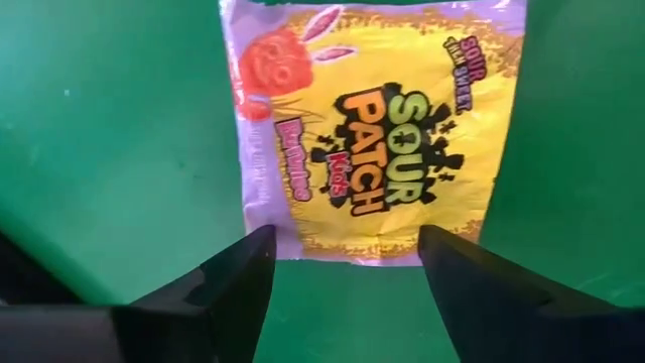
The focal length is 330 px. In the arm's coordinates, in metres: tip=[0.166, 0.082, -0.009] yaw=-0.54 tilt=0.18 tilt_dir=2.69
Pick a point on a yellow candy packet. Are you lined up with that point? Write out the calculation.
Yellow candy packet: at (374, 131)
Going straight down, the gripper lands at: (354, 241)
Offset right in the image ≈ 0.006 m
Offset up in the image ≈ 0.039 m
Image right, in the arm's axes = (cos(yaw), sin(yaw)) = (cos(-0.54), sin(-0.54)) = (0.858, -0.514)
Image up, in the arm's axes = (-sin(yaw), cos(yaw)) = (0.514, 0.858)
Move = offset right * image right + offset up * image up = 0.006 * (0.858, -0.514) + 0.039 * (0.514, 0.858) = (0.025, 0.030) m
Goal = tip + move = (0.166, 0.082) + (0.025, 0.030) = (0.191, 0.112) m
Distance to move = sqrt(0.025^2 + 0.030^2) = 0.039 m
Lined up (within 0.02 m)? 0.039 >= 0.02, so no
